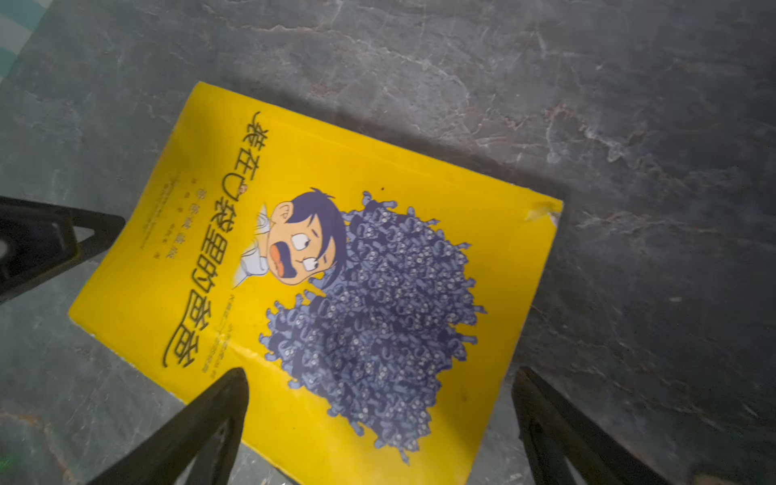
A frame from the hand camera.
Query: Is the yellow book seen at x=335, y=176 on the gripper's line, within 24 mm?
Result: No
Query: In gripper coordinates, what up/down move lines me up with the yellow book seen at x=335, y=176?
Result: Up by 52 mm
